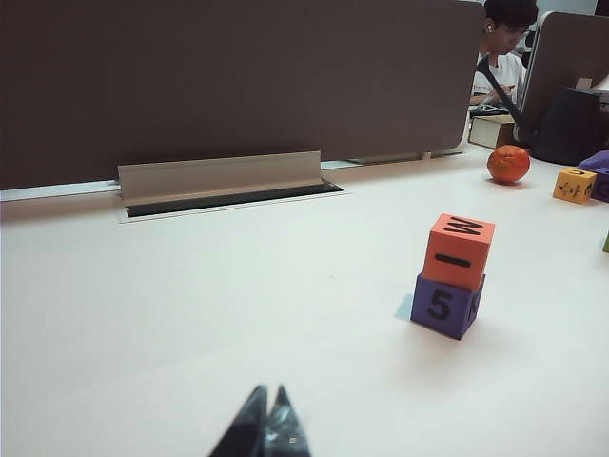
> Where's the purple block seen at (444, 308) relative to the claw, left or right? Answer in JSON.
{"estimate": "right"}
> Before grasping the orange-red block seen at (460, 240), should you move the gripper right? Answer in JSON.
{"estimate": true}
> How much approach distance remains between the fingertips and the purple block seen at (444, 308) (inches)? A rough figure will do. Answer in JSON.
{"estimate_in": 10}
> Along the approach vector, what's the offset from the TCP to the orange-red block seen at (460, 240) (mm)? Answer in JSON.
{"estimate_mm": 263}
